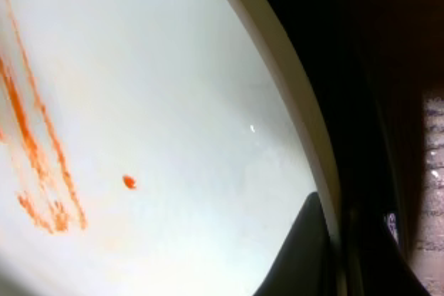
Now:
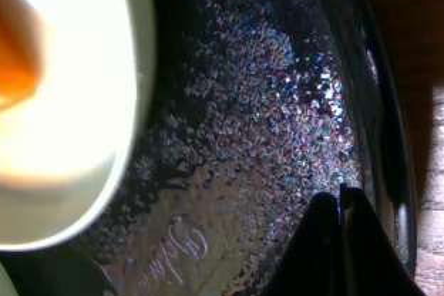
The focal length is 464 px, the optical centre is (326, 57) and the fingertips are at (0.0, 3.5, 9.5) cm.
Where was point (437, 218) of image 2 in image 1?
[429, 257]
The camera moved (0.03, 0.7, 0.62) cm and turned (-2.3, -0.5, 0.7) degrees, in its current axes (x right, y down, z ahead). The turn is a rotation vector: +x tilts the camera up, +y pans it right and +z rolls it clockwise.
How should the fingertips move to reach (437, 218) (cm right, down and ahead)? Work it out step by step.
Same point in image 1: (429, 257)
Lens distortion: small
Corrected for the turn = (429, 257) rotated by (2.3, 0.5, -0.7) degrees = (434, 234)
Disparity in y = 234 - 218 = 16 px
Pixels from centre = 234 - 57 = 177 px
Depth = (focal length × move down - pixels from centre × move ahead) / disparity = (464 × 0.7 - 177 × 0.62) / 16 = (324.8 - 109.74) / 16 = 215.06 / 16 = 13.4 cm
Right of the camera = (x - centre x) × depth / focal length = (437 - 326) × 13.4 / 464 = 3.2 cm
Down from the camera = (y - centre y) × depth / focal length = (218 - 57) × 13.4 / 464 = 4.6 cm
From the fingertips = (right, down, depth) - fingertips = (3.2, 4.6, 13.4) - (0.0, 3.5, 9.5) = (3.2, 1.1, 3.9) cm
Between the fingers? no
